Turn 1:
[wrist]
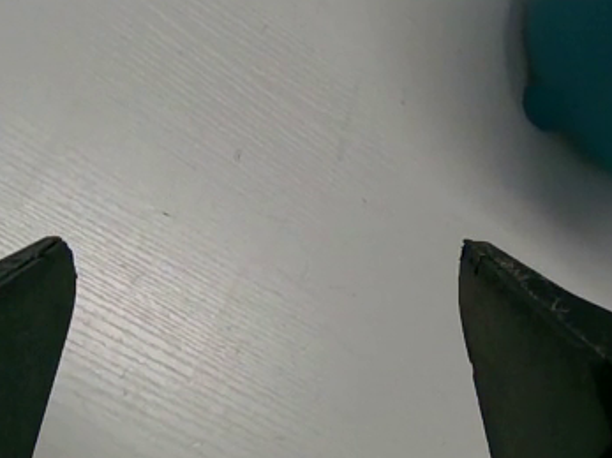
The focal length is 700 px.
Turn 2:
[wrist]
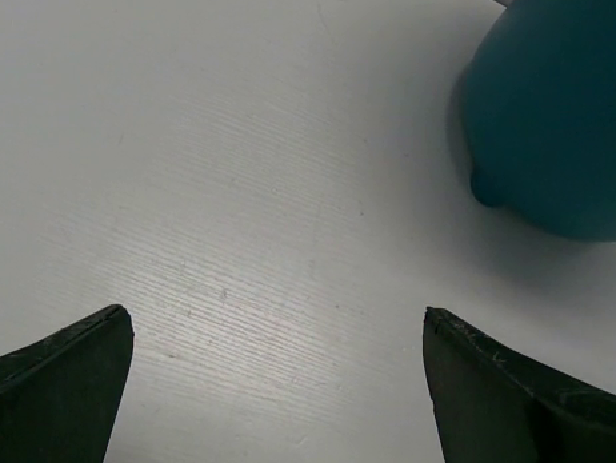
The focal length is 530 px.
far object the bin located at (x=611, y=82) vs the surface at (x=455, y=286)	the surface at (x=455, y=286)
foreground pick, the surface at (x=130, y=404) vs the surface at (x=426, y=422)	the surface at (x=130, y=404)
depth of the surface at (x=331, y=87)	16.3 inches
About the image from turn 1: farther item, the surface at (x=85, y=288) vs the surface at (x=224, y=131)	the surface at (x=224, y=131)
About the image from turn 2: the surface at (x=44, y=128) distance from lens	13.3 inches
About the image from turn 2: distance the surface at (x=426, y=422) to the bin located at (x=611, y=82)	9.3 inches
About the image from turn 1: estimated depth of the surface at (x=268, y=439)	13.4 inches
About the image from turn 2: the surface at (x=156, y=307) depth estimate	12.8 inches
